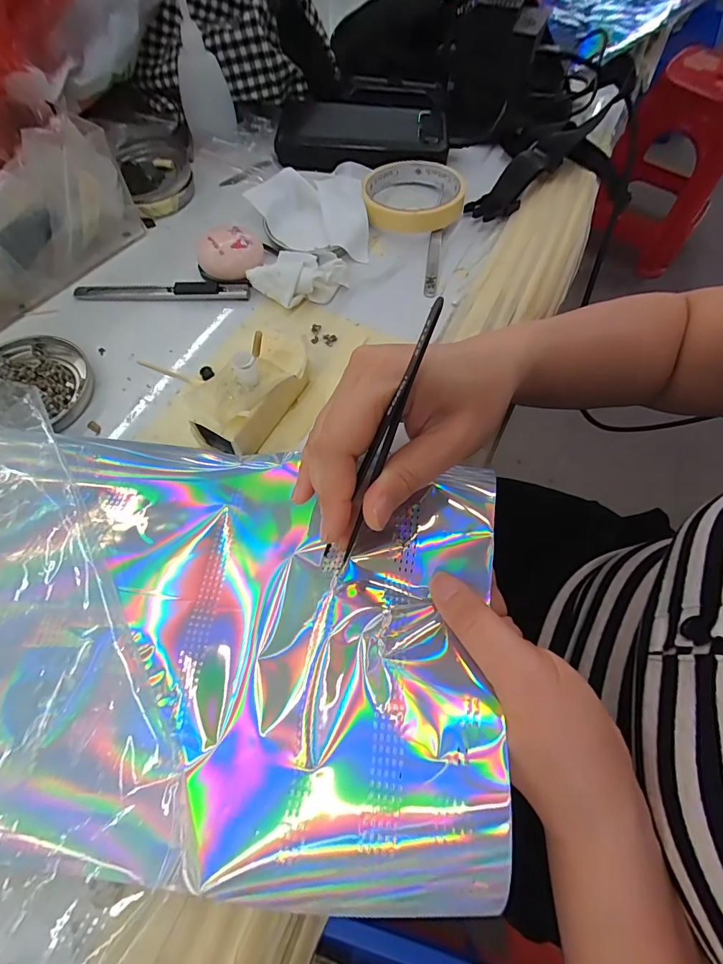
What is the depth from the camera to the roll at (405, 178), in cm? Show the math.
Opposite edges: (362, 197), (464, 197)
Real span parallel to the image plane ~ 8.7 cm
Span in the image = 464 - 362 = 102 px
Focal length ~ 410 px
Depth = focal length * real span / span in the image = 410 * 8.7 / 102 = 35.0 cm
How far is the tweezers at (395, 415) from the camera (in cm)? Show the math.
Opposite edges: (442, 297), (339, 566)
Real span parallel to the image plane ~ 12.5 cm
Span in the image = sqrt((442 - 339)**2 + (566 - 297)**2) = 288 px
Depth = focal length * real span / span in the image = 410 * 12.5 / 288 = 17.8 cm
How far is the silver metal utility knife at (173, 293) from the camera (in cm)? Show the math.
Opposite edges: (74, 291), (250, 290)
Real span parallel to the image plane ~ 13.2 cm
Span in the image = sqrt((250 - 74)**2 + (291 - 290)**2) = 176 px
Depth = focal length * real span / span in the image = 410 * 13.2 / 176 = 30.8 cm
